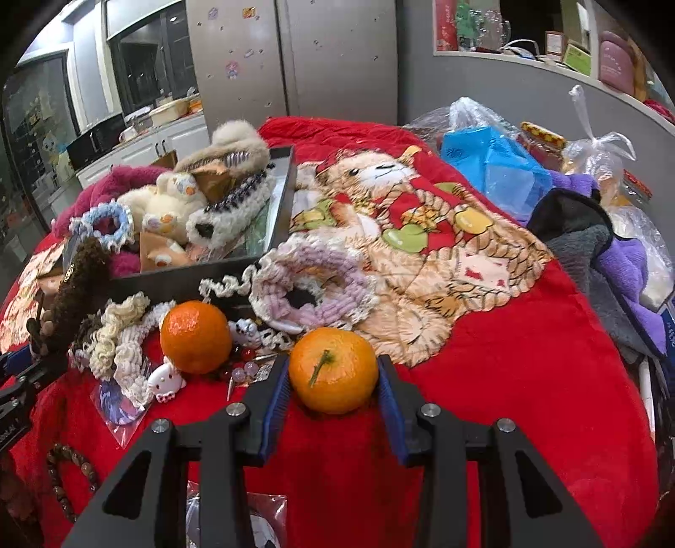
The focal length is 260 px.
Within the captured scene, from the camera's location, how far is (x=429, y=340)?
0.137m

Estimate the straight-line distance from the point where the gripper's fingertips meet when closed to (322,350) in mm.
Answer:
28

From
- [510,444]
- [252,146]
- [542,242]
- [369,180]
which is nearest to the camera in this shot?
[510,444]

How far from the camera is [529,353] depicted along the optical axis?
0.396 feet

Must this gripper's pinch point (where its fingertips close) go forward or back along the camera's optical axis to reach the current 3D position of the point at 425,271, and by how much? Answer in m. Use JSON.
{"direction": "forward", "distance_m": 0.044}

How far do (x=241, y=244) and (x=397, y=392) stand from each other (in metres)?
0.163

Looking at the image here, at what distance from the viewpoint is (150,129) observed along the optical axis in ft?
3.905

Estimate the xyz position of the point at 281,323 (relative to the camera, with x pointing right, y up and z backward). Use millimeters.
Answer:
(-25, -16, -127)

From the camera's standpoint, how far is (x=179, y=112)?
118.6cm

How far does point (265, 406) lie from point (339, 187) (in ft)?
0.780

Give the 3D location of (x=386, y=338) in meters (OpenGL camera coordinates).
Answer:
(0.030, -0.026, -0.139)

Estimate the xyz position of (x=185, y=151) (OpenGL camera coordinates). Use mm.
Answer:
(-940, 894, -1295)

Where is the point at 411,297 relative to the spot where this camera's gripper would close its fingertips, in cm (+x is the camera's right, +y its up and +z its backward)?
(5.0, 3.2, -3.2)

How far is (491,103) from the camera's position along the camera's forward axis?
47.4cm

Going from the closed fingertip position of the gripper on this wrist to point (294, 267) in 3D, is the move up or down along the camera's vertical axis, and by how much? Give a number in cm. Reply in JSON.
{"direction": "up", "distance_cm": 4.9}

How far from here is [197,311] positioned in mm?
113

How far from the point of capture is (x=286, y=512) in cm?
8.2

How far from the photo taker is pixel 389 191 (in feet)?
0.753

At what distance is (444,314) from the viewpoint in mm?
149

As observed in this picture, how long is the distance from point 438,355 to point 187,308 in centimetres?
13.3

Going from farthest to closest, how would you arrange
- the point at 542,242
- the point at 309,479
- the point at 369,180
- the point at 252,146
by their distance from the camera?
the point at 369,180 > the point at 252,146 > the point at 542,242 > the point at 309,479

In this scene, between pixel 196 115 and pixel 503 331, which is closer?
pixel 503 331

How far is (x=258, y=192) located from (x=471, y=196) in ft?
0.643

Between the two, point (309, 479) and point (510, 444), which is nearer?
point (510, 444)

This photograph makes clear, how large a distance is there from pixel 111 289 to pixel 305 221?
17.1cm

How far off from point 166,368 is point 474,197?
10.78 inches

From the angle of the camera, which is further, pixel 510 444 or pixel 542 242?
pixel 542 242
